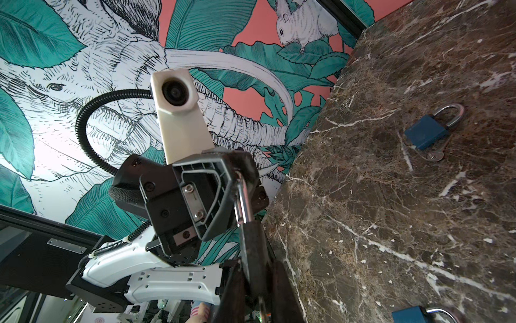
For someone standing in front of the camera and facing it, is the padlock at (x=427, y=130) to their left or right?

Left

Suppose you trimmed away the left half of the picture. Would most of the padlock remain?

Yes

